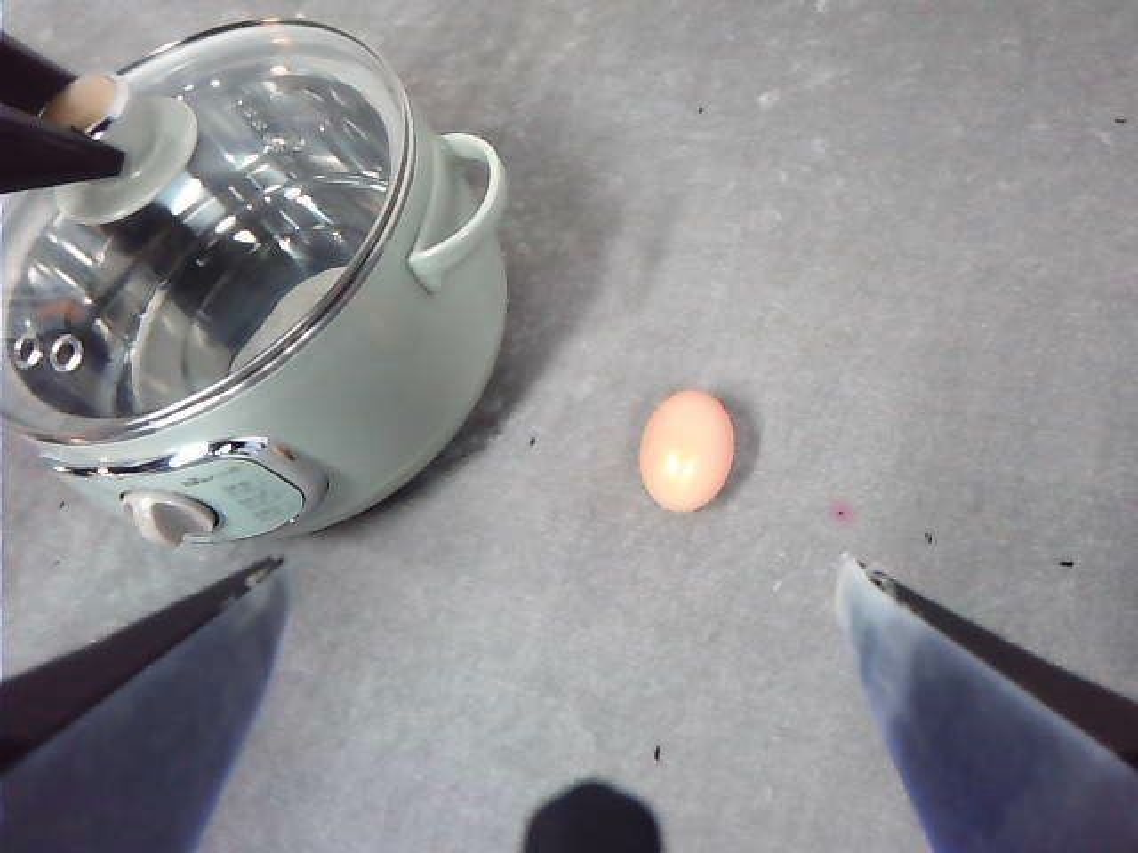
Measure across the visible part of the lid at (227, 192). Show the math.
Physical size ≈ 23.2 cm
Edges: (19, 427), (359, 44)
Apparent size = √((359 − 19)² + (427 − 44)²) = 512 px
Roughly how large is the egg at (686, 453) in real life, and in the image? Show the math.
Physical size ≈ 5.7 cm
Edges: (686, 390), (686, 510)
Apparent size = 510 − 390 = 120 px
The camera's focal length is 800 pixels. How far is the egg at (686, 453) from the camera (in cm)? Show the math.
Depth = focal length × physical size / apparent size = 800 × 5.7 / 120 = 38.0 cm
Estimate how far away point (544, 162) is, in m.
0.514
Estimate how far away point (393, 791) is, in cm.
36.0
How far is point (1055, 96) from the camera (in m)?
0.432
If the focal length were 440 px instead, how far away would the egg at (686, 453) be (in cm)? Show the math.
Depth = focal length × physical size / apparent size = 440 × 5.7 / 120 = 20.9 cm
